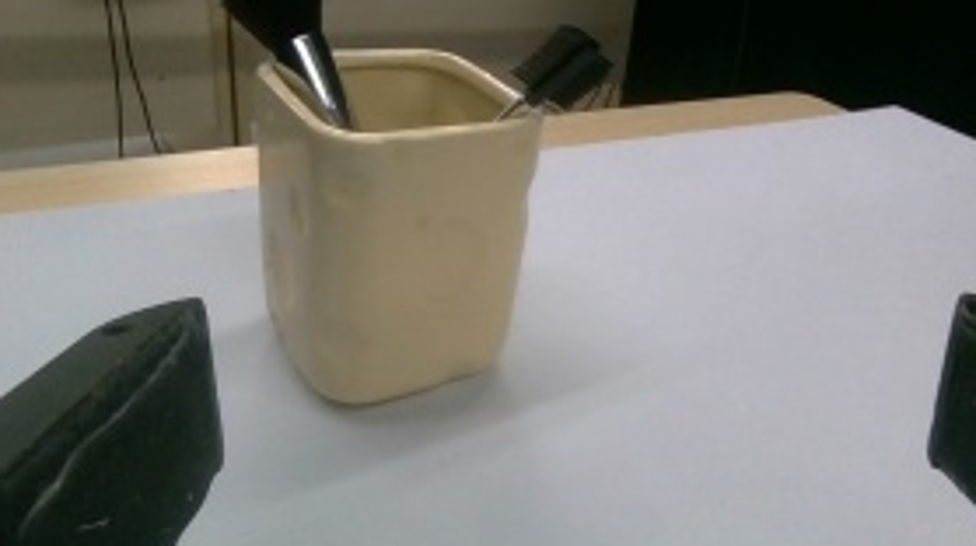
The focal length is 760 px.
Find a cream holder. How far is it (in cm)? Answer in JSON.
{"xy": [390, 197], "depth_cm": 22.8}
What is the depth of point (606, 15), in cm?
188.6
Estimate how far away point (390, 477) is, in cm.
25.3
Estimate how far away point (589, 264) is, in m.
0.389
